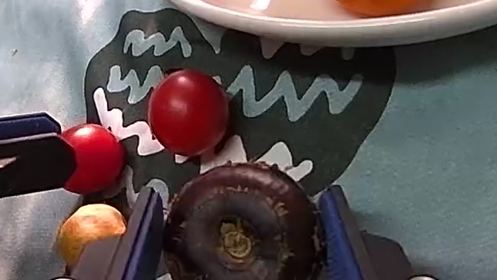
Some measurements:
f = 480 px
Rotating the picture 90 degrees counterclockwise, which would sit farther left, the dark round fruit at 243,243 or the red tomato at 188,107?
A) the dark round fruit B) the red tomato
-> B
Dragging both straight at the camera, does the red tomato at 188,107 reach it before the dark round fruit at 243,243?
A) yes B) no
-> B
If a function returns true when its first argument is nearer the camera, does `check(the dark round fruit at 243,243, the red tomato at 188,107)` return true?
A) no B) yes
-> B
